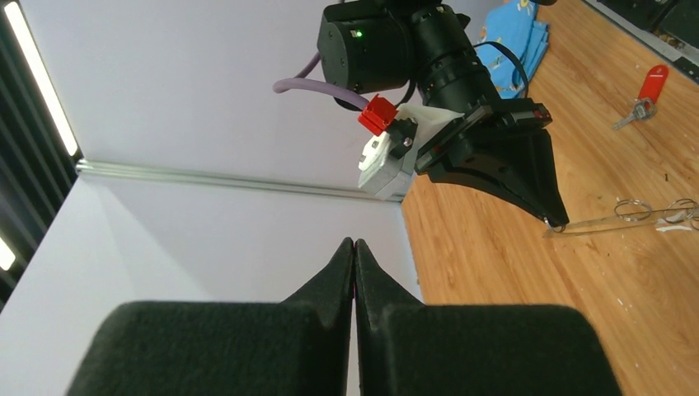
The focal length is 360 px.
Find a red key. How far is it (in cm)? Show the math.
Pixel: (656, 77)
Edge pixels: (648, 97), (661, 65)
Size in the image = sqrt((661 - 648)^2 + (97 - 65)^2) = 35 px
Physical size: about 3.7 cm
Depth = focal length * physical size / size in the image = 360 * 3.7 / 35 = 38.1 cm
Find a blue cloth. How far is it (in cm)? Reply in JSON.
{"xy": [513, 29], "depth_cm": 65.4}
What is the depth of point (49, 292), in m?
0.78
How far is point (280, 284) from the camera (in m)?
0.91
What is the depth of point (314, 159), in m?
1.06
